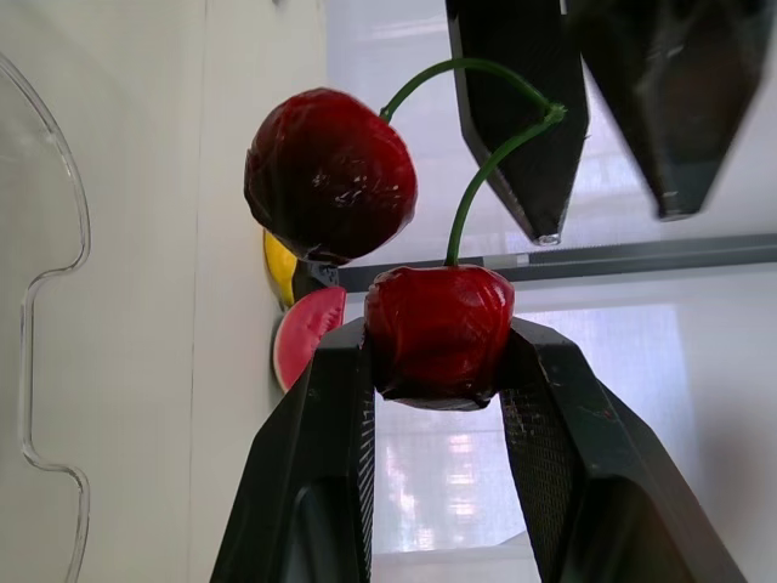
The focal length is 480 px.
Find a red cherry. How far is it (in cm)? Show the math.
Location: (330, 175)
Endpoints: (267, 117), (388, 238)
Apparent span = √((388 − 267)² + (238 − 117)²) = 171 px
Real span ≈ 3.0 cm
Distance = focal length × real span / apparent span = 480 × 3.0 / 171 = 8.4 cm
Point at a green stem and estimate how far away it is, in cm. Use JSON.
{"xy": [527, 90], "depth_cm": 9.8}
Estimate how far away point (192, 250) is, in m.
0.319
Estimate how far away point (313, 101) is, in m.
0.081
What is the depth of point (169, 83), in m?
0.305
